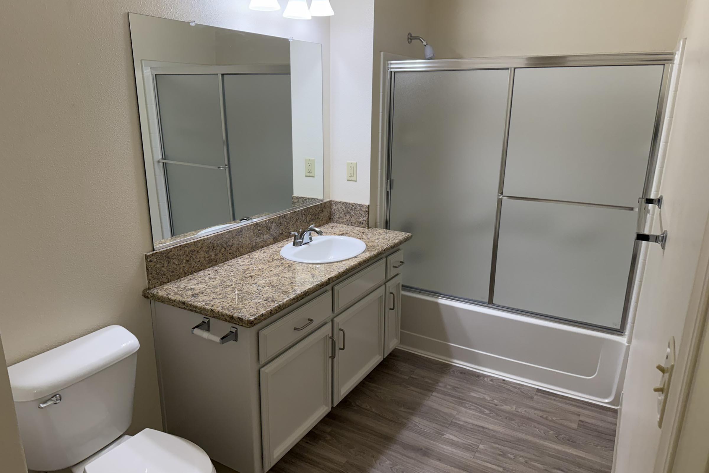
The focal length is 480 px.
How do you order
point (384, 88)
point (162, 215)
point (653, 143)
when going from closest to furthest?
point (162, 215) → point (653, 143) → point (384, 88)

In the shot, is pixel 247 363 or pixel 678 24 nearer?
pixel 247 363

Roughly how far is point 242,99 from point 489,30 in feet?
5.58

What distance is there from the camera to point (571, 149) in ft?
8.09

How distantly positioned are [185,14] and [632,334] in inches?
99.0

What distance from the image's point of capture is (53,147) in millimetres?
1532

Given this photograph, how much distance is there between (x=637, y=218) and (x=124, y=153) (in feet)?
7.57

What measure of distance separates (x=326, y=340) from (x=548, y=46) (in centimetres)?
218

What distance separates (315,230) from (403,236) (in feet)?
1.74

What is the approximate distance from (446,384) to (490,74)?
1.74 m

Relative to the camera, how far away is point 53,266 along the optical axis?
62.4 inches

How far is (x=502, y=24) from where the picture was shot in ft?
9.72

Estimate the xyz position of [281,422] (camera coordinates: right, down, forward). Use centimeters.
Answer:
(-30, 76, 195)

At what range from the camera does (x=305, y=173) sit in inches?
108

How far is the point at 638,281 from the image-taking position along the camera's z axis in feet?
7.89

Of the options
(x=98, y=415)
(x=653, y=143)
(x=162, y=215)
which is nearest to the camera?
(x=98, y=415)

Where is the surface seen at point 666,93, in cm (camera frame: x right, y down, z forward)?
(144, -66, 222)

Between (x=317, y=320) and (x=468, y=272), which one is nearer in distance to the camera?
(x=317, y=320)

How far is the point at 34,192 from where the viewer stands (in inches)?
58.8

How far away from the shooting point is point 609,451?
88.0 inches

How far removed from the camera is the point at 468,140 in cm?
273

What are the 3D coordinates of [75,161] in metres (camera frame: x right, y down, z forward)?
(-0.93, -0.25, 1.60)

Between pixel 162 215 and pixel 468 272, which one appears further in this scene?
pixel 468 272
